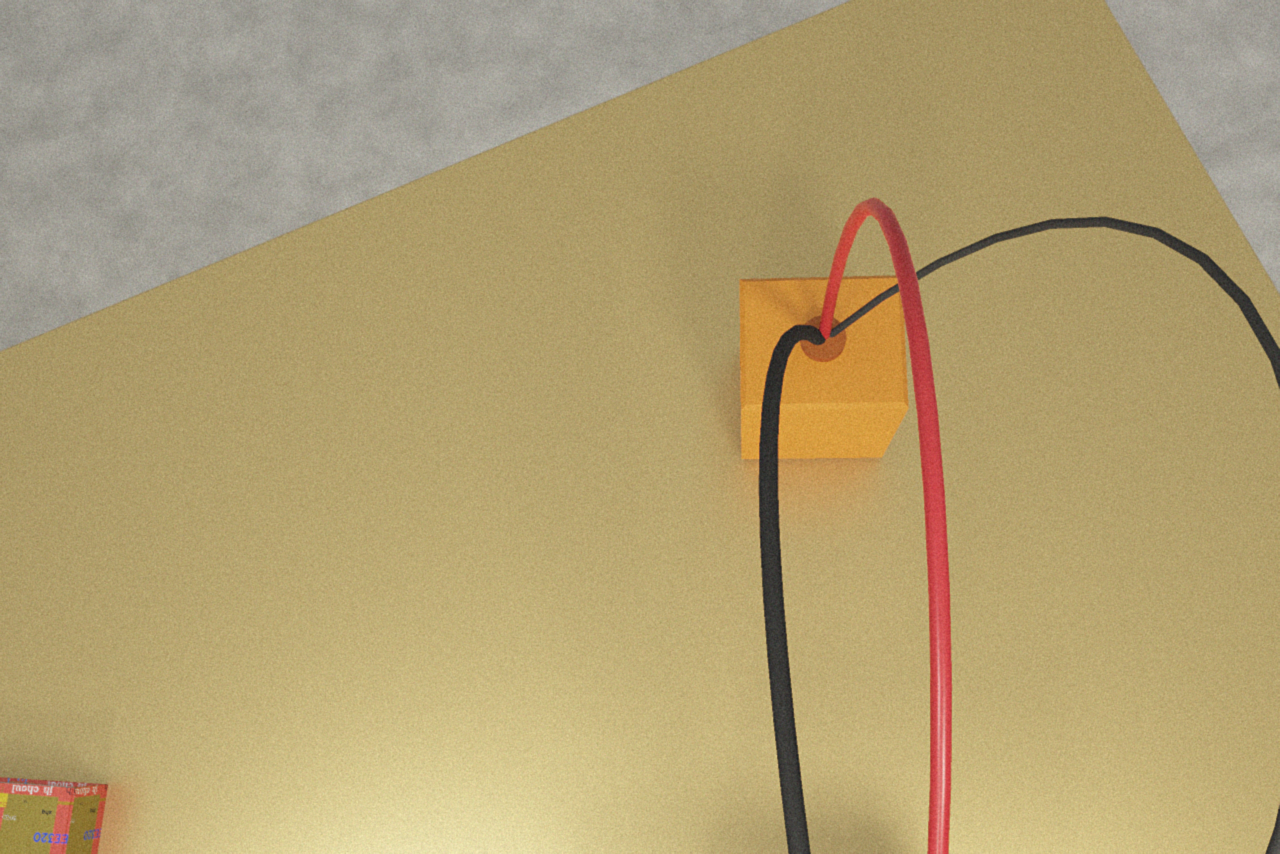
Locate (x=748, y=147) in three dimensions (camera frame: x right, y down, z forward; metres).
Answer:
(0.055, -0.142, 0.588)

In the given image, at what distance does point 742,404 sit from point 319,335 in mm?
239

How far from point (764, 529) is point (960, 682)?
216mm

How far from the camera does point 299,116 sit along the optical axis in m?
1.614

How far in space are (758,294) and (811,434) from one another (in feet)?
0.227

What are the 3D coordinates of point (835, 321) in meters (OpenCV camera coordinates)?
(0.077, -0.042, 0.458)

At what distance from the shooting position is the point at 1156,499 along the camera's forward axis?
0.529 metres

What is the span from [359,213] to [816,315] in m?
0.261

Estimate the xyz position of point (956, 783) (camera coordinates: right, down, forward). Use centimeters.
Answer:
(13.8, 15.6, 50.7)

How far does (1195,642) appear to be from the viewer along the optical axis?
51.3 centimetres

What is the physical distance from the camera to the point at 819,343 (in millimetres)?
454

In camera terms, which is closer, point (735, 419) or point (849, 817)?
point (849, 817)

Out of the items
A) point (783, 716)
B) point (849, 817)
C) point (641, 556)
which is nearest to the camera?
point (783, 716)

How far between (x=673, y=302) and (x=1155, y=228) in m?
0.286

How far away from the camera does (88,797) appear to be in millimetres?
523

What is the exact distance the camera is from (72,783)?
1.769 ft

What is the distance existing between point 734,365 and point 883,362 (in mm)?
115

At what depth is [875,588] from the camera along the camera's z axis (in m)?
0.530

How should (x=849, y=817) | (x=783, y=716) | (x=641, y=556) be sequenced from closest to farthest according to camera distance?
(x=783, y=716)
(x=849, y=817)
(x=641, y=556)

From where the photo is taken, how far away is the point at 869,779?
0.511 m

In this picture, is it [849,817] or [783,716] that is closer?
[783,716]

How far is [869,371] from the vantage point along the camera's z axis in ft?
1.499
